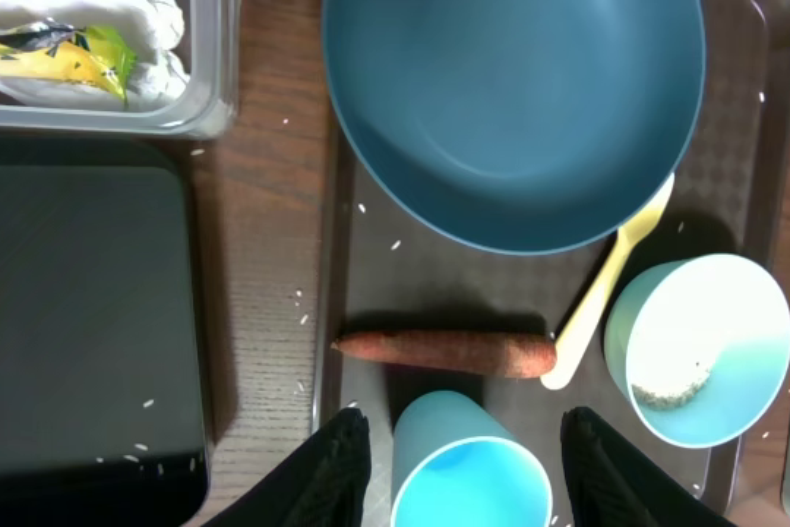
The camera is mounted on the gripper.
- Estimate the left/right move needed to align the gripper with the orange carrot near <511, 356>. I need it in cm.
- right: 2.9 cm
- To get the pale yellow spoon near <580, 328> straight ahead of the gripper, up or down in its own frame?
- down
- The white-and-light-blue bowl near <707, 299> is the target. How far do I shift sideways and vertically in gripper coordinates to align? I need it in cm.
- right: 16.6 cm, down: 9.0 cm
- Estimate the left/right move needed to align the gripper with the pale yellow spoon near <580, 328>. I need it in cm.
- right: 7.6 cm
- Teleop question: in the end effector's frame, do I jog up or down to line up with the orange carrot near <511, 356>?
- down
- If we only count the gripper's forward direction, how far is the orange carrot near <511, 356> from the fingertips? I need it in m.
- 0.153 m
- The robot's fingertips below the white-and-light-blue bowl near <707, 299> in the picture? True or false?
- true
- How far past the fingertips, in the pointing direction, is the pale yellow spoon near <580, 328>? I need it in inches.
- 7.2 in
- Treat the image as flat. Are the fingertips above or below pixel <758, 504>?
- above
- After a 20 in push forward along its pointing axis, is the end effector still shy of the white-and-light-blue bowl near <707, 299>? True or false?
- false
